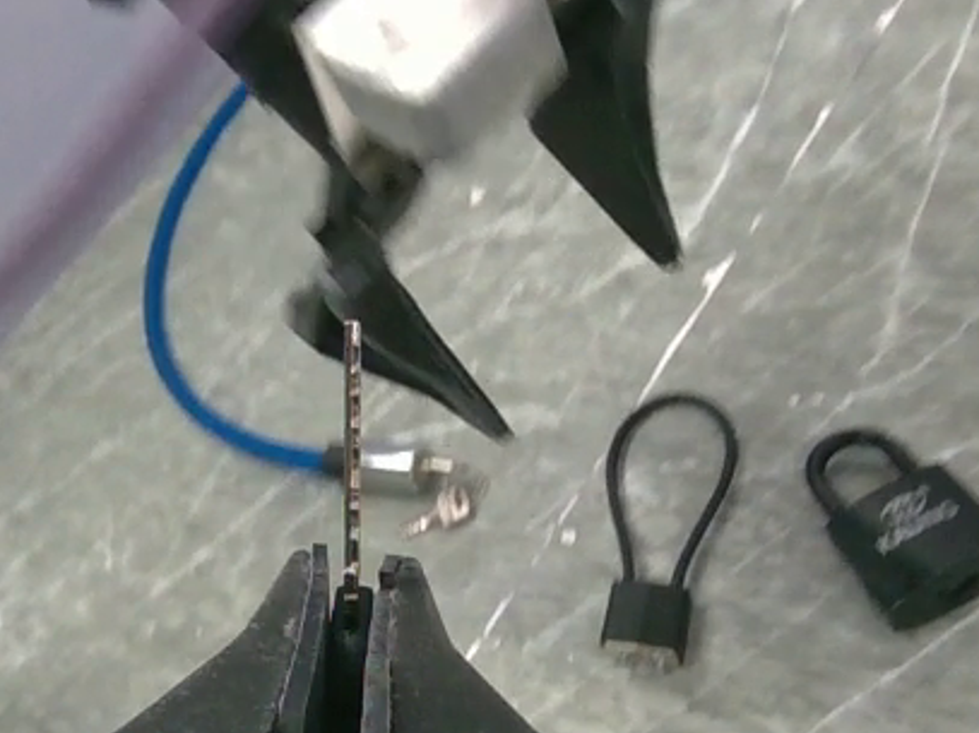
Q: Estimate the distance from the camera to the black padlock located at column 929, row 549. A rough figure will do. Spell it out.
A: Three hundred ninety-five millimetres.
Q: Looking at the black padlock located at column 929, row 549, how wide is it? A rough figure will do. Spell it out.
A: Fifty-one millimetres.
